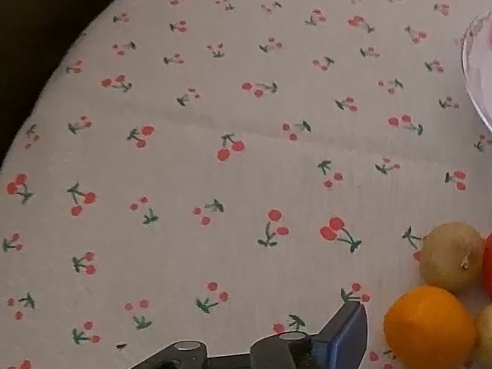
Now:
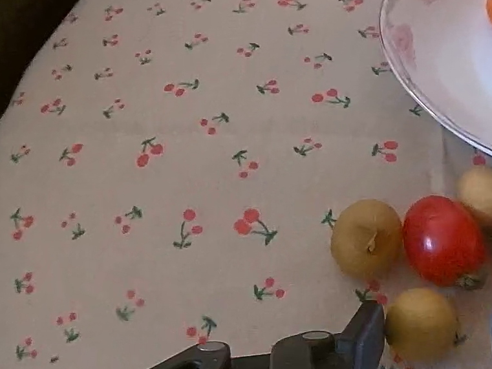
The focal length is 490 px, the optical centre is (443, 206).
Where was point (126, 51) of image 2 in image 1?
[196, 40]
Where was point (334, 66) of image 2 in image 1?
[406, 94]
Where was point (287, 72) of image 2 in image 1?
[363, 92]
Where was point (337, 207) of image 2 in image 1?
[417, 225]
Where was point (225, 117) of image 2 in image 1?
[306, 125]
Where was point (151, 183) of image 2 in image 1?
[233, 179]
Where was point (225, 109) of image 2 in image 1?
[306, 118]
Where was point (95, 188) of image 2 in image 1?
[170, 175]
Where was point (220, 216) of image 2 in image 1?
[305, 220]
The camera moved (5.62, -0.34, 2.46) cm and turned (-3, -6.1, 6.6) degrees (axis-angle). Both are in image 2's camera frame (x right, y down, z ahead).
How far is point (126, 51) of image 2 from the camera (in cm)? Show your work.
In image 1: (196, 40)
Lens distortion: too large to triangulate
Estimated depth: about 22.5 cm
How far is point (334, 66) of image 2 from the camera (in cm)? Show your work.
In image 1: (406, 94)
Lens distortion: too large to triangulate
Estimated depth: about 24.1 cm
